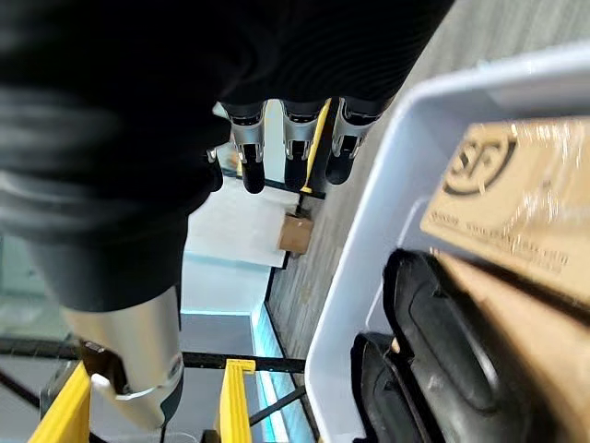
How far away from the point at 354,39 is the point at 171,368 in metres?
0.098

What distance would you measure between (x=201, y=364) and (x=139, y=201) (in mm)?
947

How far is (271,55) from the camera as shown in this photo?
61 millimetres

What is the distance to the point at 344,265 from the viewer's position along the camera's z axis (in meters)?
0.449

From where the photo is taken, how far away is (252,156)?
0.163 meters

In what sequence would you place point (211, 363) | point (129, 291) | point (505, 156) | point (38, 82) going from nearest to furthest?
point (38, 82) → point (129, 291) → point (505, 156) → point (211, 363)

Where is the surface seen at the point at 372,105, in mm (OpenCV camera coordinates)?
(31, -44, 98)

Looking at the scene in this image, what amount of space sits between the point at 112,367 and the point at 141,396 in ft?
0.046

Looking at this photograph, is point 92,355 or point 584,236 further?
point 584,236

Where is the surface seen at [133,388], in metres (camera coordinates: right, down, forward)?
(-0.041, 0.042, 0.081)

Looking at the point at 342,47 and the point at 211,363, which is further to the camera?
the point at 211,363

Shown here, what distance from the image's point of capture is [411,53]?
7.4 centimetres

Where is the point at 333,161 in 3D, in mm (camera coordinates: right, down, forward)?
(29, -41, 163)

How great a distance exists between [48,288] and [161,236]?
27 millimetres

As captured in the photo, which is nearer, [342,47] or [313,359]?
[342,47]

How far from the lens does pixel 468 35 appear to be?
0.851m

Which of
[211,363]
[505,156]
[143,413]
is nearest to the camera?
[143,413]

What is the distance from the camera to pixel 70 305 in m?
0.064

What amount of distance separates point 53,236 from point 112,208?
12mm

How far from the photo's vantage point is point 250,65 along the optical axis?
5.7 cm

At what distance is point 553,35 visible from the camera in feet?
2.104

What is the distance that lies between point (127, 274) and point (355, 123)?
0.107 meters

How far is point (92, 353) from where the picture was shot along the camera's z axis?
7.3cm
